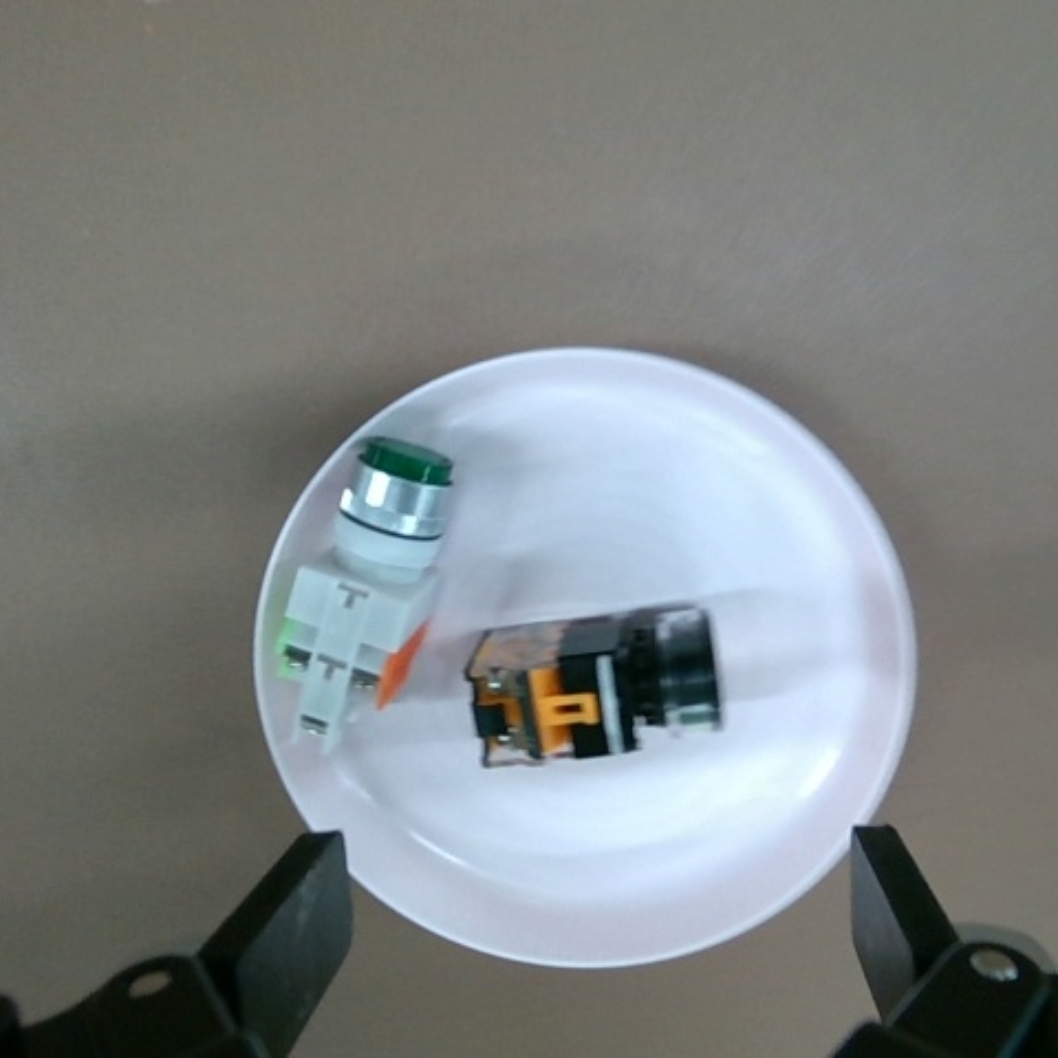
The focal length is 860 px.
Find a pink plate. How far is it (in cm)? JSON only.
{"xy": [829, 552], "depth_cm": 24.9}
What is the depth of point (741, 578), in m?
0.254
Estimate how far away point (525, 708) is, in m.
0.226
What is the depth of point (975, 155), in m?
0.232
